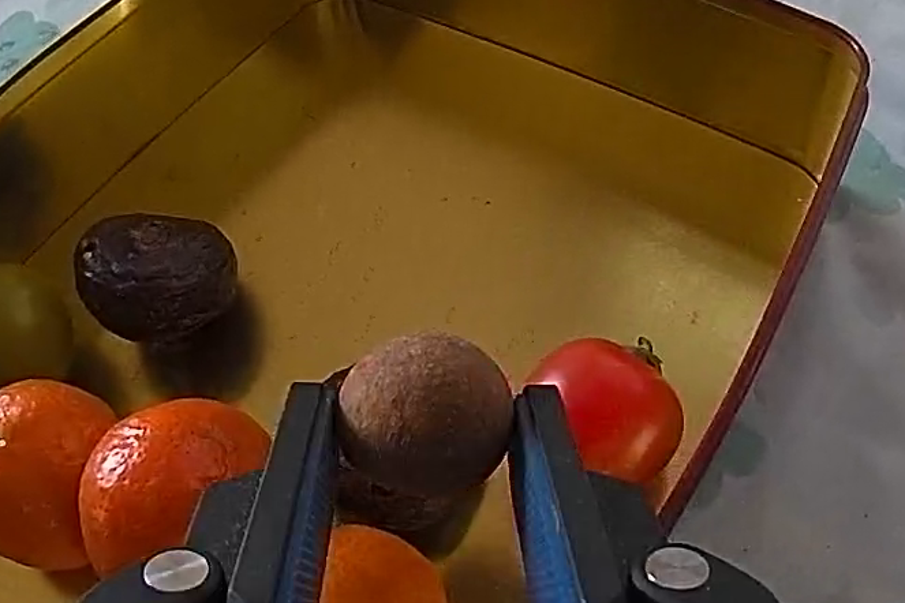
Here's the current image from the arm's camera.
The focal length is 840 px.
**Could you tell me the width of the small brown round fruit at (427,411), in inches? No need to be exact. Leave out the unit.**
1

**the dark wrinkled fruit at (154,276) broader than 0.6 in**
Yep

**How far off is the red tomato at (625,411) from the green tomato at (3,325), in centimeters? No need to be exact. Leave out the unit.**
13

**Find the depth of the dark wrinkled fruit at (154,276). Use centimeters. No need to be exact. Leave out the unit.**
18

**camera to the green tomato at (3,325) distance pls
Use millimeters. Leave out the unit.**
167

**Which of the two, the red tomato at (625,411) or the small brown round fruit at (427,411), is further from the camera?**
red tomato

